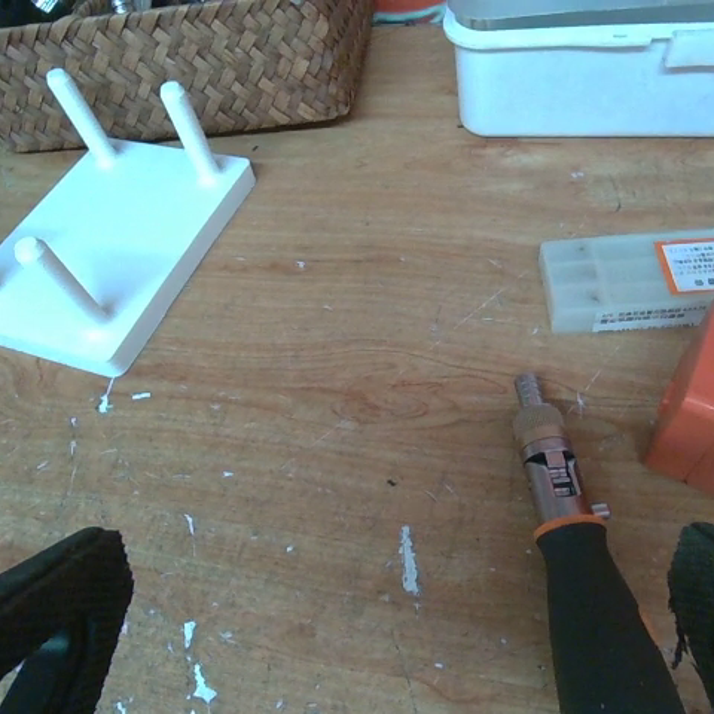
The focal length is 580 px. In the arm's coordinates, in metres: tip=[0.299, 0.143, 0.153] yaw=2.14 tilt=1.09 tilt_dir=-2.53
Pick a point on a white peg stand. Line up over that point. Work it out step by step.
White peg stand: at (131, 238)
Spot straight below the gripper: (438, 667)
Error right in the image ≈ -0.170 m
Error up in the image ≈ 0.219 m
Image right, in the arm's axes = (cos(yaw), sin(yaw)) = (cos(2.14), sin(2.14)) = (-0.539, 0.842)
Image up, in the arm's axes = (-sin(yaw), cos(yaw)) = (-0.842, -0.539)
Move = error right * image right + error up * image up = -0.170 * (-0.539, 0.842) + 0.219 * (-0.842, -0.539) = (-0.093, -0.261) m
Target = tip + move = (0.299, 0.143) + (-0.093, -0.261) = (0.206, -0.118) m
Length of the move = sqrt((-0.093)^2 + (-0.261)^2) = 0.277 m
Already lined up (within 0.02 m)? 0.277 >= 0.02, so no
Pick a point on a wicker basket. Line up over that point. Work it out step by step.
Wicker basket: at (220, 67)
Spot straight below the gripper: (438, 667)
Error right in the image ≈ -0.119 m
Error up in the image ≈ 0.317 m
Image right, in the arm's axes = (cos(yaw), sin(yaw)) = (cos(2.14), sin(2.14)) = (-0.539, 0.842)
Image up, in the arm's axes = (-sin(yaw), cos(yaw)) = (-0.842, -0.539)
Move = error right * image right + error up * image up = -0.119 * (-0.539, 0.842) + 0.317 * (-0.842, -0.539) = (-0.203, -0.271) m
Target = tip + move = (0.299, 0.143) + (-0.203, -0.271) = (0.096, -0.128) m
Length of the move = sqrt((-0.203)^2 + (-0.271)^2) = 0.339 m
Already lined up (within 0.02 m)? 0.339 >= 0.02, so no
